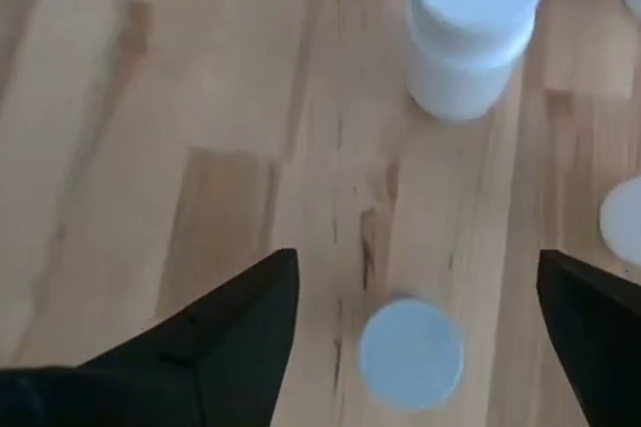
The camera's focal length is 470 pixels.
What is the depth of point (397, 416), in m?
0.165
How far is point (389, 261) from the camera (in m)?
0.176
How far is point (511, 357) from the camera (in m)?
0.167
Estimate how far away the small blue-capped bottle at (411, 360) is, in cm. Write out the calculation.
Physical span ≈ 2.7 cm
Edge pixels: (411, 297), (411, 410)
Span in the image = 410 − 297 = 113 px
Depth = focal length × physical span ÷ span in the image = 470 × 2.7 ÷ 113 = 11.2 cm
